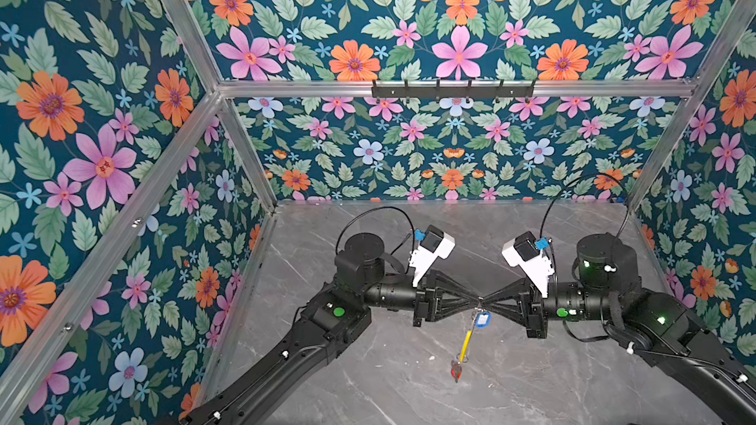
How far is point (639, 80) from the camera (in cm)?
94.9
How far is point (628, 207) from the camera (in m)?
1.248
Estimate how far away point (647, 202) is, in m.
1.202
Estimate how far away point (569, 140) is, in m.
1.100
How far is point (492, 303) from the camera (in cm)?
61.4
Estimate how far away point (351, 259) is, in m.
0.530
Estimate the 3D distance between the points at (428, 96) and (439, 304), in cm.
57.8
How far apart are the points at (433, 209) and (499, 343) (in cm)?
48.4
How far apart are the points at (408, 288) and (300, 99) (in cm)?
66.4
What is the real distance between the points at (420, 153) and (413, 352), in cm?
56.9
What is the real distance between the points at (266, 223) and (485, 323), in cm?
88.5
